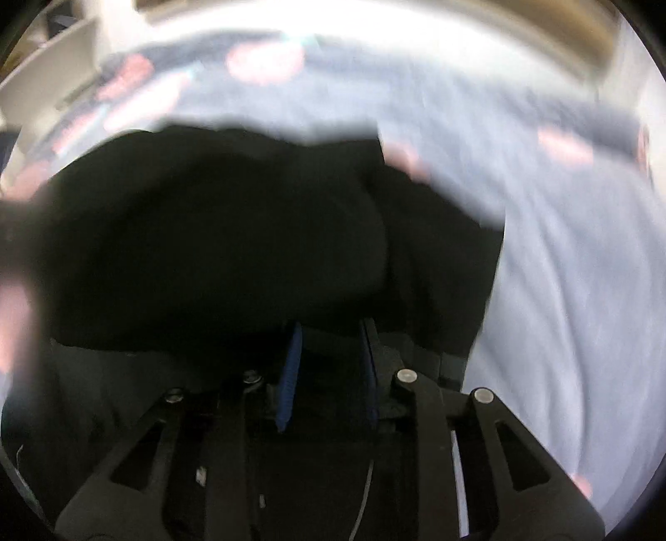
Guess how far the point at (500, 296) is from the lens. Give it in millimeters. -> 230 millimeters, roughly.
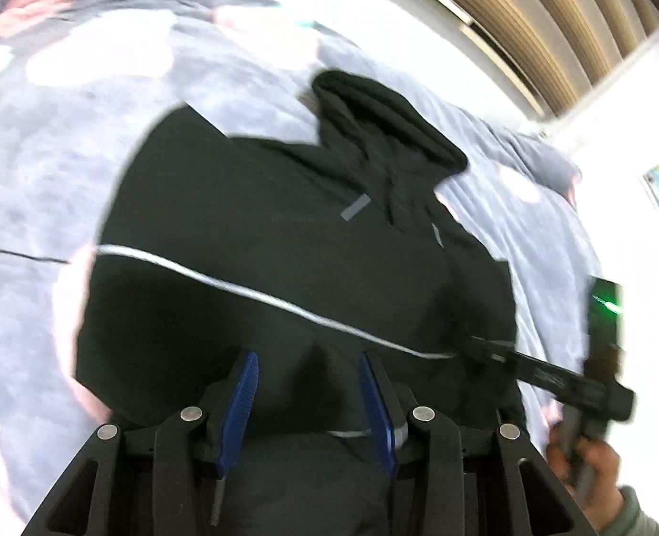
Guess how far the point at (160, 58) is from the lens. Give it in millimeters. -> 306 millimeters, roughly.
